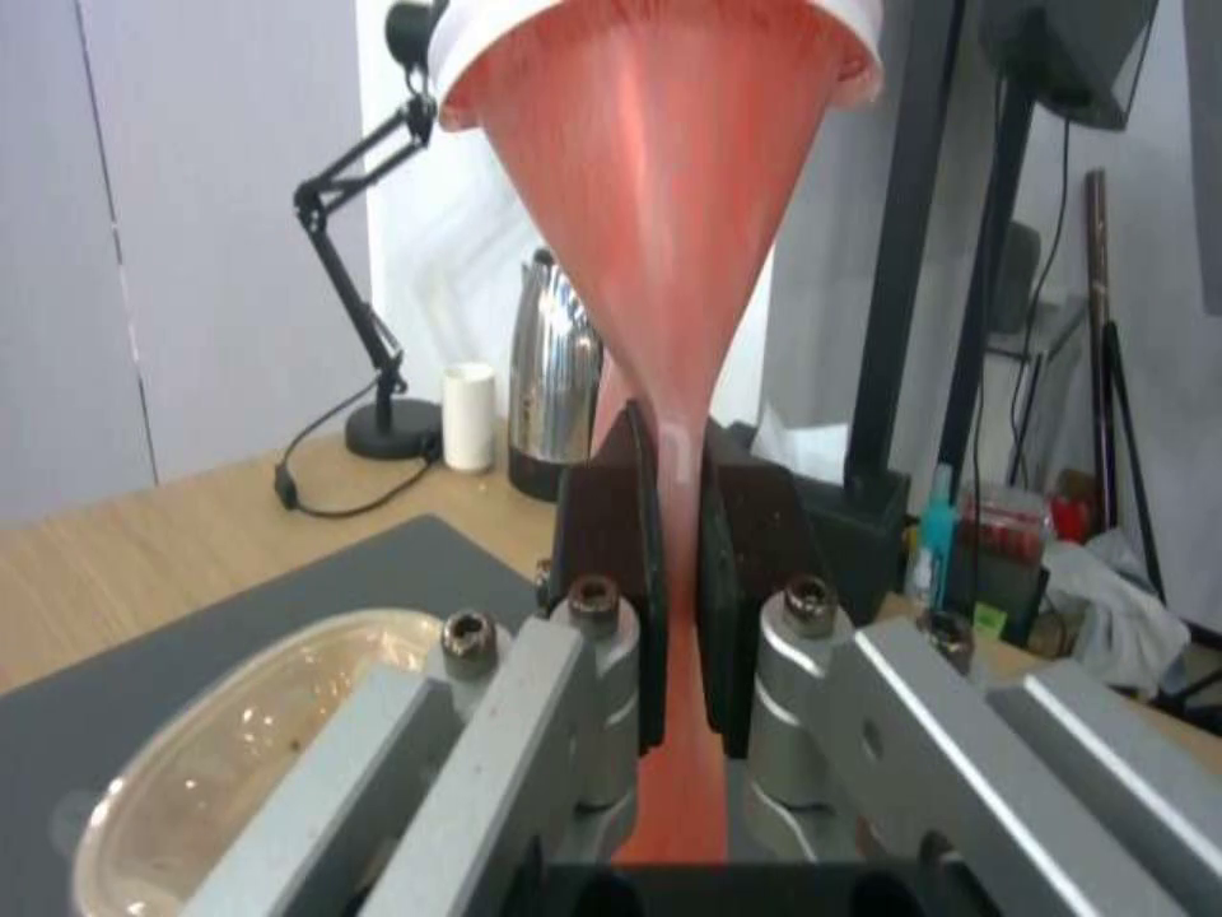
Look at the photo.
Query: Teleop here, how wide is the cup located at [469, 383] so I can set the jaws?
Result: 6.7cm
